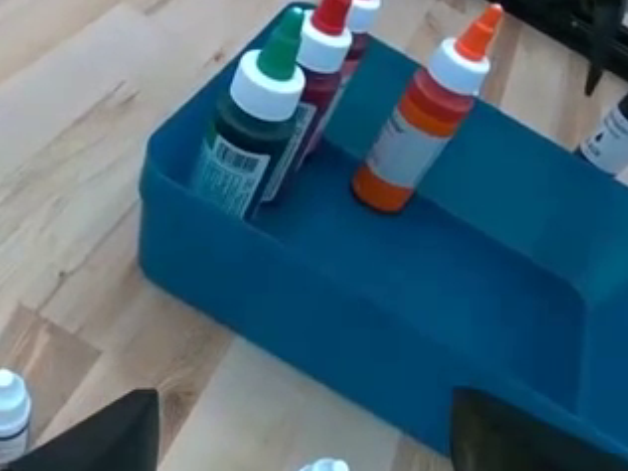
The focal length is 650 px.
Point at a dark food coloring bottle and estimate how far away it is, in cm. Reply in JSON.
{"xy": [253, 124], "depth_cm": 25.5}
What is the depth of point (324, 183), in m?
0.380
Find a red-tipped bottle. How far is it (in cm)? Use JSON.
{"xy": [322, 34], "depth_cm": 27.9}
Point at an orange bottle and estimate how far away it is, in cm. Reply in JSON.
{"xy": [438, 100], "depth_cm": 32.0}
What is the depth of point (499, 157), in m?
0.373
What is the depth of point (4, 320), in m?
0.262
